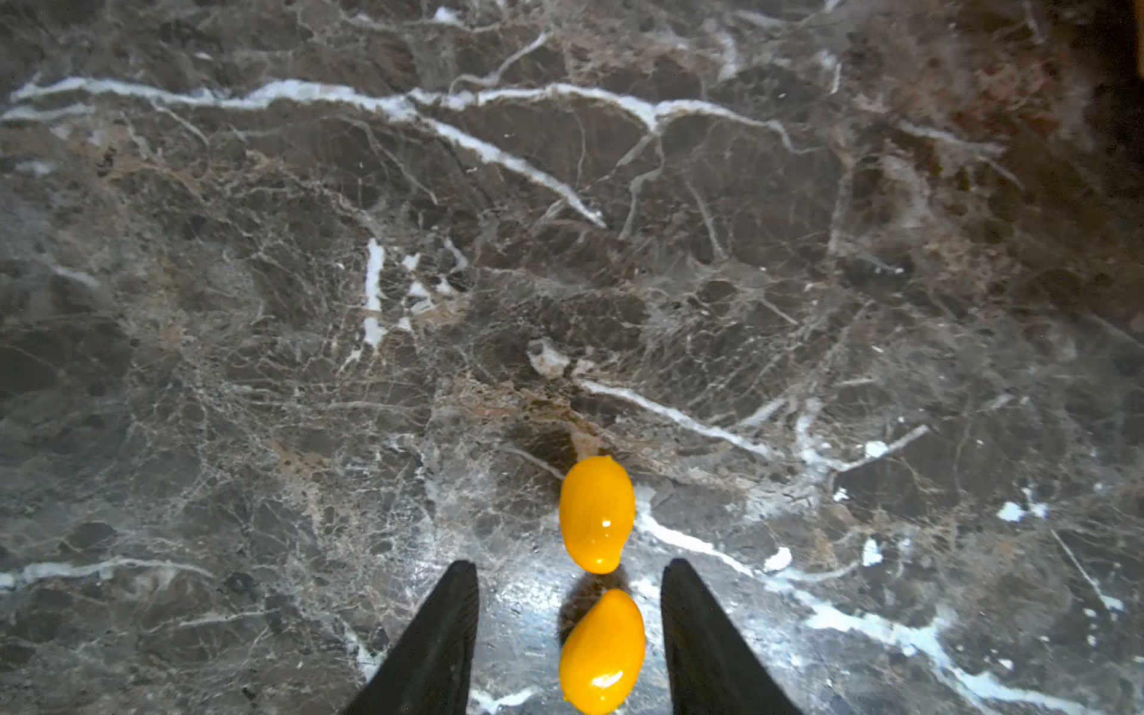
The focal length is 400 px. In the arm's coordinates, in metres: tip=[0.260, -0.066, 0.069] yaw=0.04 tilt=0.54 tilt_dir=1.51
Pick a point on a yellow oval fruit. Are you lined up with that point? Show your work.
Yellow oval fruit: at (597, 495)
Spot straight below the gripper: (555, 521)
Error right in the image: about 0.014 m
Error up in the image: about 0.009 m
Image right, in the arm's axes = (cos(yaw), sin(yaw)) = (cos(0.04), sin(0.04)) = (0.999, 0.040)
Image up, in the arm's axes = (-sin(yaw), cos(yaw)) = (-0.040, 0.999)
Move = error right * image right + error up * image up = 0.014 * (0.999, 0.040) + 0.009 * (-0.040, 0.999) = (0.014, 0.010) m
New position = tip + move = (0.260, -0.066) + (0.014, 0.010) = (0.274, -0.056) m
Length of the move = sqrt(0.014^2 + 0.010^2) = 0.017 m
Lined up (within 0.02 m)? 0.017 < 0.02, so yes
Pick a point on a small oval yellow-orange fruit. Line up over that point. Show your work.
Small oval yellow-orange fruit: at (601, 656)
Spot straight below the gripper: (555, 521)
Error right in the image: about 0.014 m
Error up in the image: about -0.041 m
Image right, in the arm's axes = (cos(yaw), sin(yaw)) = (cos(0.04), sin(0.04)) = (0.999, 0.040)
Image up, in the arm's axes = (-sin(yaw), cos(yaw)) = (-0.040, 0.999)
Move = error right * image right + error up * image up = 0.014 * (0.999, 0.040) + (-0.041) * (-0.040, 0.999) = (0.016, -0.040) m
New position = tip + move = (0.260, -0.066) + (0.016, -0.040) = (0.276, -0.106) m
Length of the move = sqrt(0.016^2 + (-0.040)^2) = 0.043 m
Lined up to begin with (within 0.02 m)? 0.043 >= 0.02, so no
